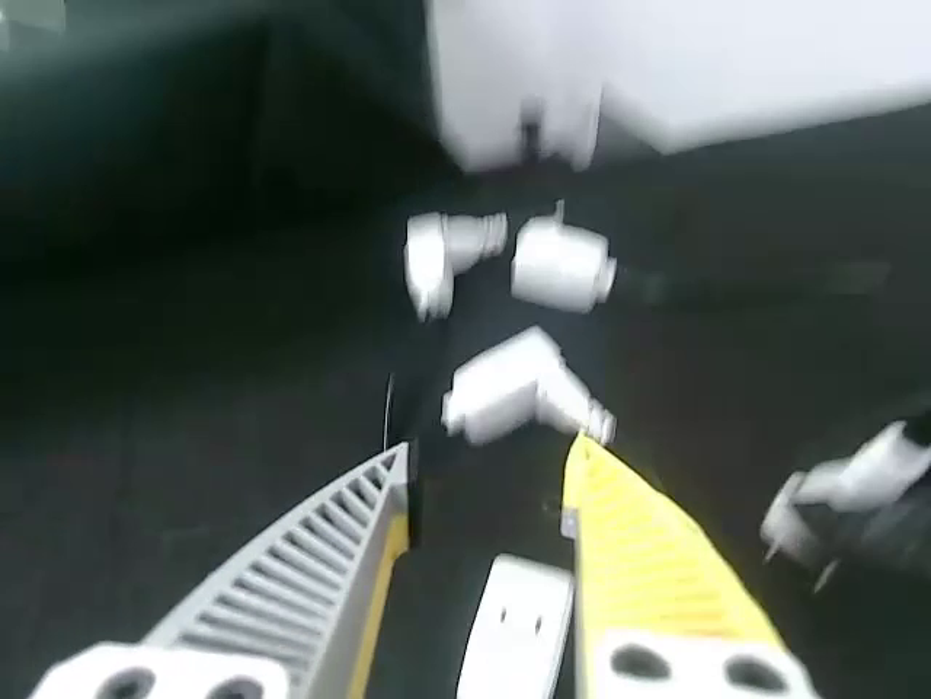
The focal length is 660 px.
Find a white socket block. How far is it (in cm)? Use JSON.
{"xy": [512, 629], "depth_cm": 22.9}
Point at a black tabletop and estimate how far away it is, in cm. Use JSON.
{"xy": [176, 379], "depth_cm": 33.1}
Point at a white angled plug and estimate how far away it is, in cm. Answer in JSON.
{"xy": [509, 396], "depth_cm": 29.5}
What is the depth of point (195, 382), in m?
0.33
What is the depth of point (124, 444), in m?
0.30
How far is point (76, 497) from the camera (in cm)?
28.5
